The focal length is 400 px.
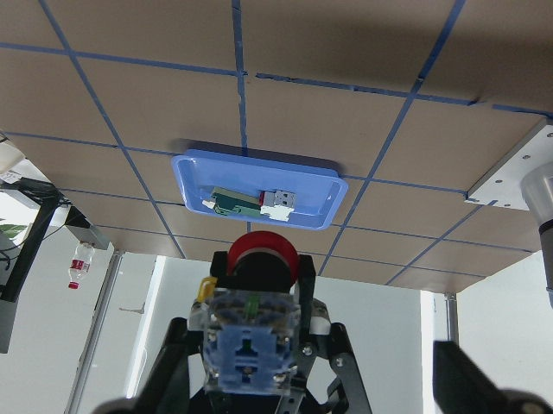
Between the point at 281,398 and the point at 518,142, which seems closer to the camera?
the point at 281,398

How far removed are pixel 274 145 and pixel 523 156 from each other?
398 mm

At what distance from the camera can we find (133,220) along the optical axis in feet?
3.680

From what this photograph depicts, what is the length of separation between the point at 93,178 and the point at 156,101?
371mm

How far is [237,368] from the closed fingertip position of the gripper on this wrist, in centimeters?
3.1

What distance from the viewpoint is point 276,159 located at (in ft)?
2.420

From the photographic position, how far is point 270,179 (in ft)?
2.662

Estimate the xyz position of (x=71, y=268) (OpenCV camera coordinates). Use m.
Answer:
(-0.703, 0.210, 1.363)

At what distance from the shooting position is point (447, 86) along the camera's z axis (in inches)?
20.73

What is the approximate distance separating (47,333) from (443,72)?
2.517 m

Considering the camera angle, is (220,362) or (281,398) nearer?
(220,362)

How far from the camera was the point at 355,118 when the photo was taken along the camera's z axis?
609 mm

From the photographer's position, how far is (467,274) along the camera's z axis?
1.205 m

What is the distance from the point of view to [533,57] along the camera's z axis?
46.8 cm

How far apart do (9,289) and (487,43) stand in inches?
49.01

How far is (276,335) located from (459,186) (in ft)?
2.249

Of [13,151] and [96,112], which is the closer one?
[96,112]

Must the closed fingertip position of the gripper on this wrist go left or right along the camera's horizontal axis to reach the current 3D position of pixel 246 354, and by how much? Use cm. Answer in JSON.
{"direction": "left", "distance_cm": 2.5}

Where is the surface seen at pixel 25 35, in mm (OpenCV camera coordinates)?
(-338, -230, 534)

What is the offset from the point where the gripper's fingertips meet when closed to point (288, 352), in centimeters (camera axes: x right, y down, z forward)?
(-0.8, 0.1, 0.3)

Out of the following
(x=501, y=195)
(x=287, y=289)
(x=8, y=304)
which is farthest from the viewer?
(x=8, y=304)

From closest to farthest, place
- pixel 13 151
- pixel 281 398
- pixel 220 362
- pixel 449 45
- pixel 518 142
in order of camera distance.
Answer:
pixel 220 362
pixel 281 398
pixel 449 45
pixel 518 142
pixel 13 151

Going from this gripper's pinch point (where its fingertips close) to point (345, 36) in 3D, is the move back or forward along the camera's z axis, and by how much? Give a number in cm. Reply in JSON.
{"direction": "forward", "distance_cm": 31.5}

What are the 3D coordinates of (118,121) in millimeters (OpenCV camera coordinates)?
(-274, -148, 690)

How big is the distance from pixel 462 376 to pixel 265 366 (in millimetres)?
77

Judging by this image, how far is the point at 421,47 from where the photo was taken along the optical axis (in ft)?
1.557

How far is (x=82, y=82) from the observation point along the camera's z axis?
60.8cm
